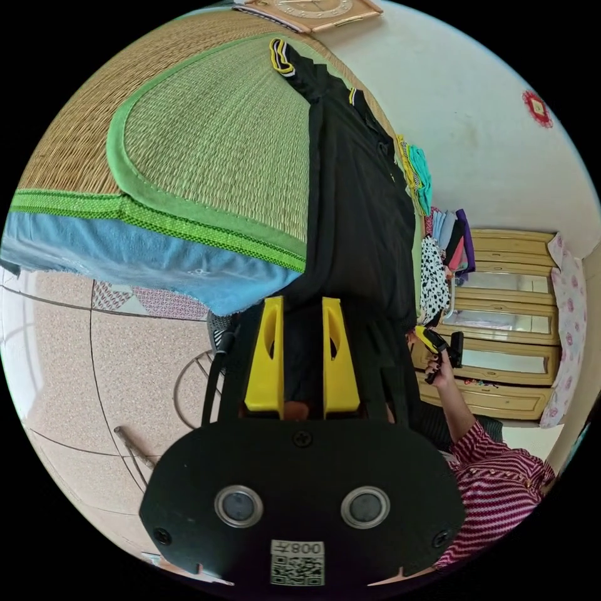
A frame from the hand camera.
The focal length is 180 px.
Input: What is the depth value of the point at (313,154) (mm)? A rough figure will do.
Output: 234
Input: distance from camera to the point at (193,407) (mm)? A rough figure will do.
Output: 709
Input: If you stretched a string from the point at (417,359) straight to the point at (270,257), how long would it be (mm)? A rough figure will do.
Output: 2127
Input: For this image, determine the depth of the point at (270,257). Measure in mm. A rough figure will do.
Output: 185
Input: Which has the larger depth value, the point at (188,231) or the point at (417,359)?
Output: point at (417,359)
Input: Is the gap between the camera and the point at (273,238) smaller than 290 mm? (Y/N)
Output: Y
